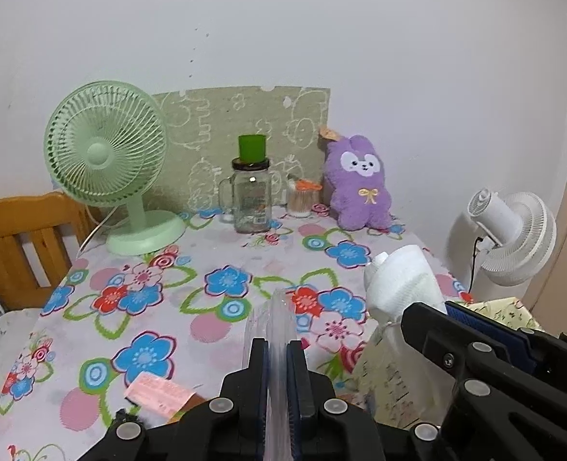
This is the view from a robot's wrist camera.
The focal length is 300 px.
**What's the distance from my viewpoint to pixel 400,96?**
0.641 m.

**Which is nearest the camera out of pixel 357,265 and pixel 307,52?**
Pixel 357,265.

**Compute the depth of pixel 277,113 in camera coordinates.**
0.625 m.

**How far back from the lens is pixel 390,117?**
0.662 m.

**Pixel 444,294 and pixel 376,434: which one is nearer to the camera?**
Pixel 376,434.

**how far is pixel 277,113 from pixel 444,294 in real life**
0.492 m.

**how far pixel 307,52 from pixel 357,265**
0.463 m.

